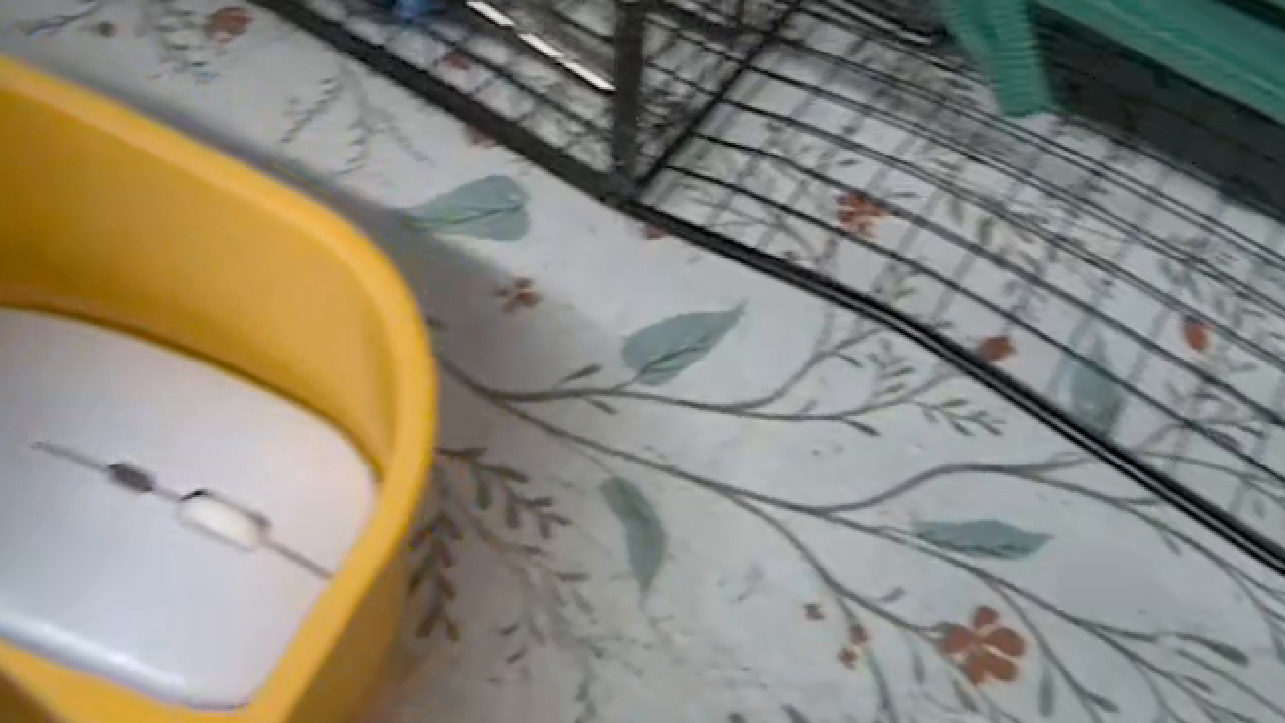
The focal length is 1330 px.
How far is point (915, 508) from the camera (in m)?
0.282
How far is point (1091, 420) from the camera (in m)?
0.299
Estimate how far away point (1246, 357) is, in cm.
31.3
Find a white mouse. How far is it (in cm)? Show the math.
Position in the image: (58, 482)
Edge pixels: (20, 644), (133, 337)
Size in the image = √((133 - 20)² + (644 - 337)²) = 327 px
Actual size ≈ 5.6 cm
Distance from the camera = focal length · actual size / size in the image = 1330 · 5.6 / 327 = 22.8 cm
